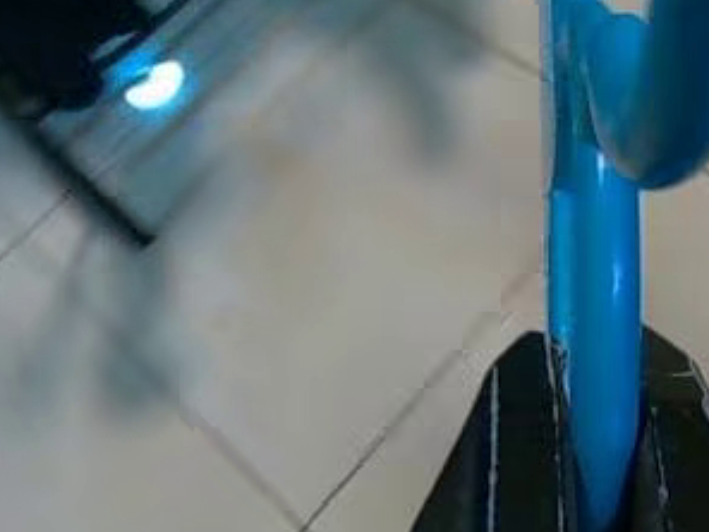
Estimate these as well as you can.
depth of point <499, 377>
I need it in cm.
8.7
Quick one: depth of point <164, 473>, in cm?
106.8
depth from camera for point <111, 209>
I need it in cm.
117.1
Give the depth of point <101, 437> relative to the camera. I need it in cm.
110.8
I'm wondering how far point <111, 209> is from point <101, 437>. I need it in cm.
25.7
How much distance separates the camera from point <283, 485>, in cm?
102.5
